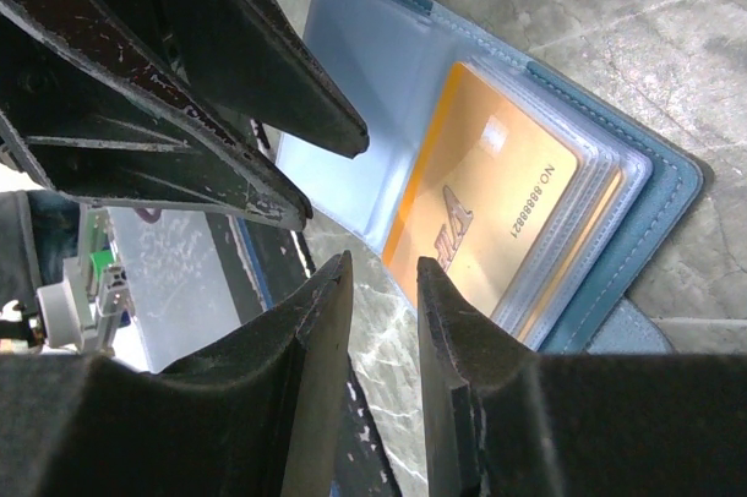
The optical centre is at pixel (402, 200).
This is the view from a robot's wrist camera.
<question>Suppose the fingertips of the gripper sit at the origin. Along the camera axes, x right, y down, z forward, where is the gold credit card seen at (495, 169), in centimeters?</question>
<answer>(3.3, -2.8, 0.6)</answer>
